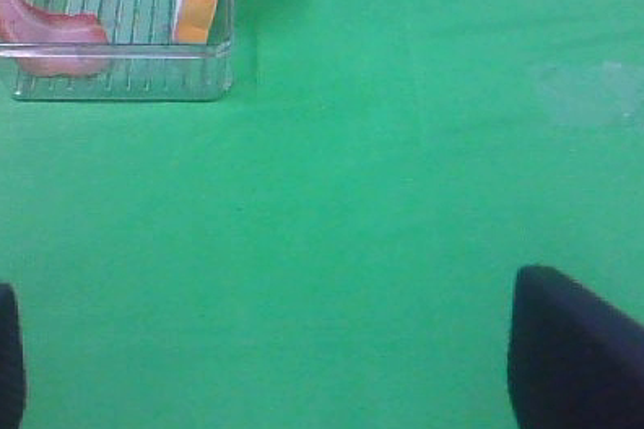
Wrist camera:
Question: To center the gripper on the bacon at (17, 20), go left or right?
(1) right (2) left
Answer: (2)

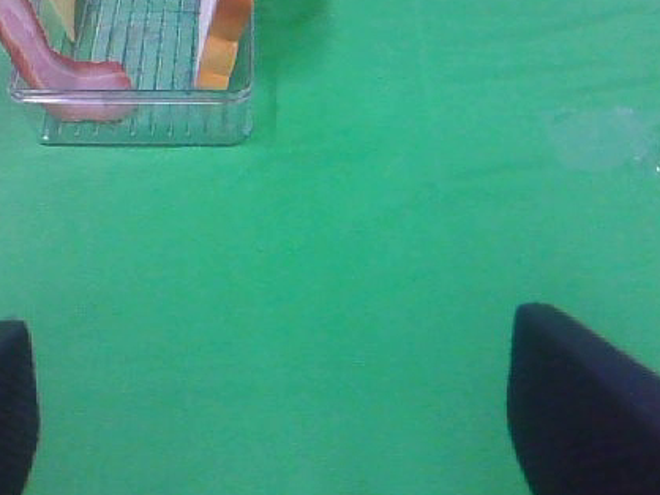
Question: To center the gripper on the bacon at (45, 68), go left or right?
(1) right (2) left
Answer: (2)

